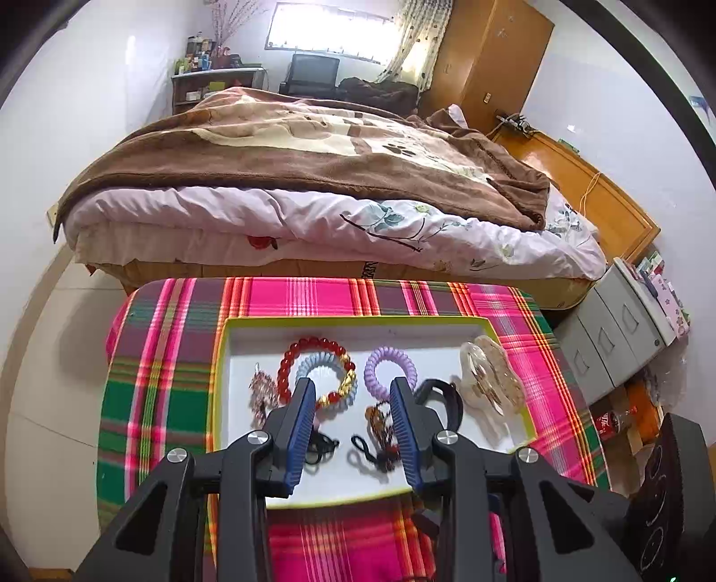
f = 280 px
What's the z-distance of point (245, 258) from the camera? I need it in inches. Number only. 21.4
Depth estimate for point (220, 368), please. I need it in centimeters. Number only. 19.6
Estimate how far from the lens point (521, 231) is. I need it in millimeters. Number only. 764
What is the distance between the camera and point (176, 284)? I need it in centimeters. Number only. 26.3
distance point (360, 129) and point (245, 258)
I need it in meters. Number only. 0.848
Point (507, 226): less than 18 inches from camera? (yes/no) No.
